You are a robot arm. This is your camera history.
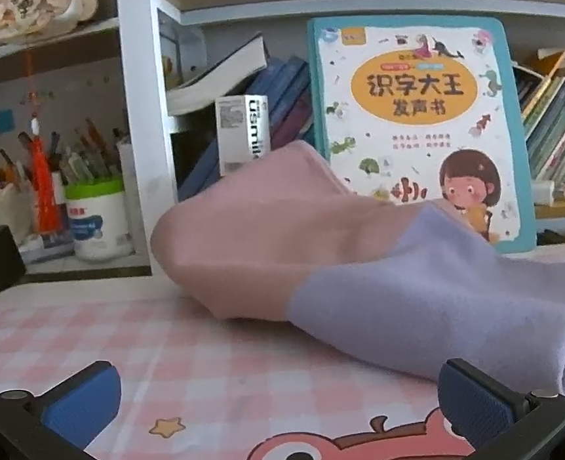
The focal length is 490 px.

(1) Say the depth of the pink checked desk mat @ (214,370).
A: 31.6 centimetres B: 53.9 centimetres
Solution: A
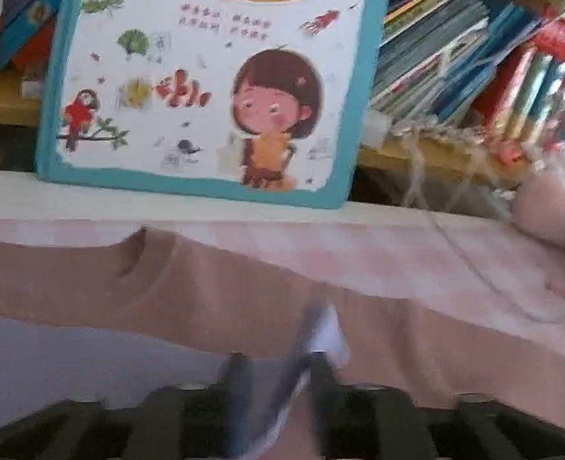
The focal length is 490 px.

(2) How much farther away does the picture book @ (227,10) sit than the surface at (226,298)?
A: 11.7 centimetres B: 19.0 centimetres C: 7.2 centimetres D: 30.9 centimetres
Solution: C
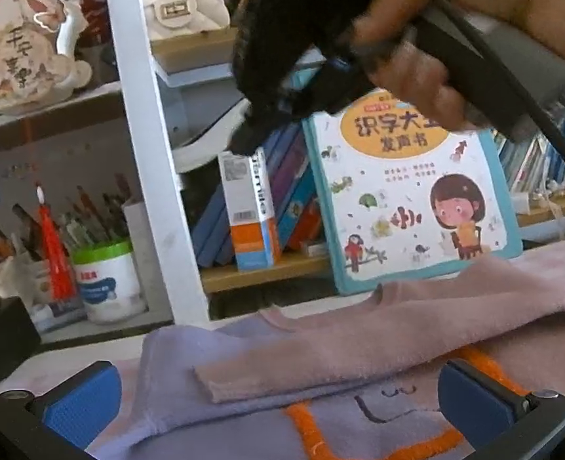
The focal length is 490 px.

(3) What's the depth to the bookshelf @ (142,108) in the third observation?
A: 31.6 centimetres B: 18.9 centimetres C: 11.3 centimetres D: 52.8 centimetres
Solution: D
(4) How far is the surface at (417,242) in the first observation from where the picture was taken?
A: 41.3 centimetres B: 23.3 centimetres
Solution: A
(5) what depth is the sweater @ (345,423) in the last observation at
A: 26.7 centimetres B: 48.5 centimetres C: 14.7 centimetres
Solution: A
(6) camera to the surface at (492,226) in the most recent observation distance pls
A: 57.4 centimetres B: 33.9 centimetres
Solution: A
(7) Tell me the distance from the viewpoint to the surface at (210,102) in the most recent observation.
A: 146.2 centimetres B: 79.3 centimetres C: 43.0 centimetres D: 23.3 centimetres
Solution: B
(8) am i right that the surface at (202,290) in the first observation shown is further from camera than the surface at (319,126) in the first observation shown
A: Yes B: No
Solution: B
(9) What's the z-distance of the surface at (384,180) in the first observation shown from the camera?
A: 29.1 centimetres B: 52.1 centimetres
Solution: B
